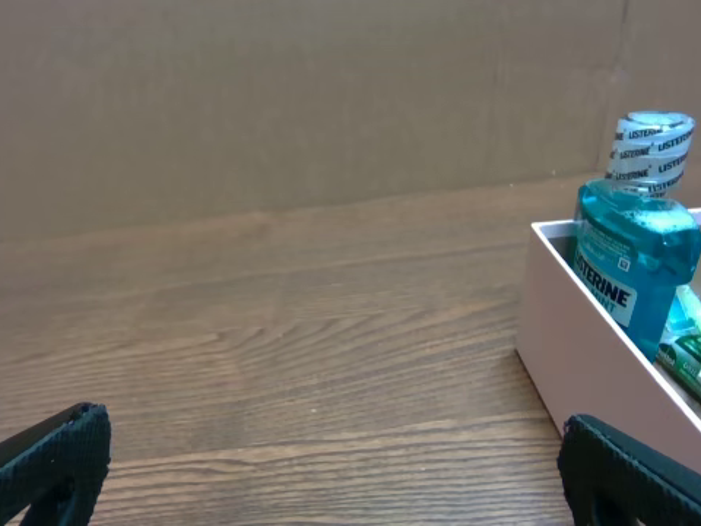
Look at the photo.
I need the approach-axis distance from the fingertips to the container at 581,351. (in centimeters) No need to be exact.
That'd be 13 centimetres.
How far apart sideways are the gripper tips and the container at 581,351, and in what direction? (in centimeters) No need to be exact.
Roughly 13 centimetres to the right.
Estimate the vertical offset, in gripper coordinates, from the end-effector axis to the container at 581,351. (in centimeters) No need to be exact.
Move the gripper 7 centimetres down.
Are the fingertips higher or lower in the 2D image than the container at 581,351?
In the 2D image, the fingertips appear lower than the container at 581,351.
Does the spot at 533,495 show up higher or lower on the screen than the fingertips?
The spot at 533,495 is lower in the image.
